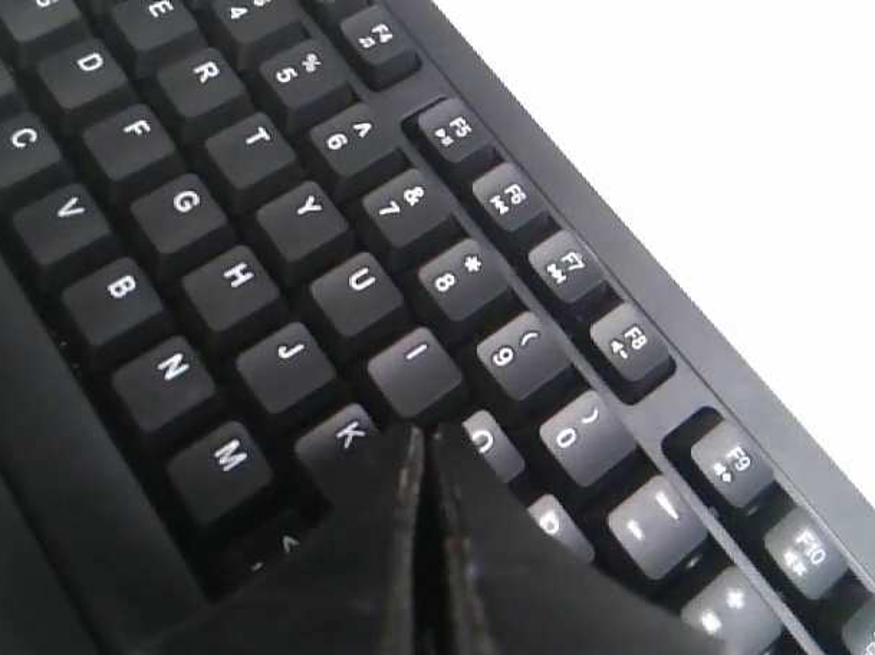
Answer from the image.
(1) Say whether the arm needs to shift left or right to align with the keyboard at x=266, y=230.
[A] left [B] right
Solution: A
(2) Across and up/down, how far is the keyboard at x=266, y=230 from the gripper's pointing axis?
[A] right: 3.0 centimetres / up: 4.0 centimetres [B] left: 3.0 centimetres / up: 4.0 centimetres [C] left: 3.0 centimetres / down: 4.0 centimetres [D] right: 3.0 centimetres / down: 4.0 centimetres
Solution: B
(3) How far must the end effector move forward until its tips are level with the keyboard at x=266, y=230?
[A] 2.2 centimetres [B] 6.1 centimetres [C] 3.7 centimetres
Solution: C
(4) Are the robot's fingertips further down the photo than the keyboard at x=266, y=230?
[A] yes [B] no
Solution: A
